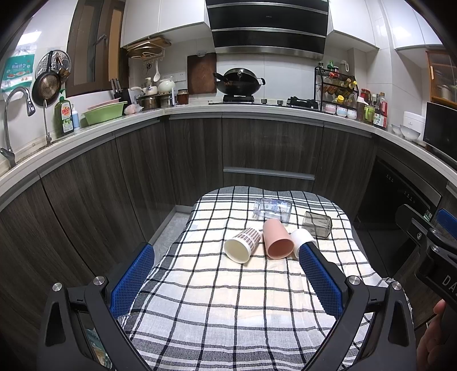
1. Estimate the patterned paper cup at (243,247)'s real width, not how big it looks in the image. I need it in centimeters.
Somewhere near 6.5 centimeters.
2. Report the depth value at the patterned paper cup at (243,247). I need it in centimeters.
Looks like 40.3 centimeters.
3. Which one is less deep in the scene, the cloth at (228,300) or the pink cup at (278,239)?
The cloth, by the look of it.
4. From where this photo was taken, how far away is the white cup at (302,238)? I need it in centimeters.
41.5 centimeters or so.
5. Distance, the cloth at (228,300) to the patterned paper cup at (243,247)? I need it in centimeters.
About 13.0 centimeters, straight-line.
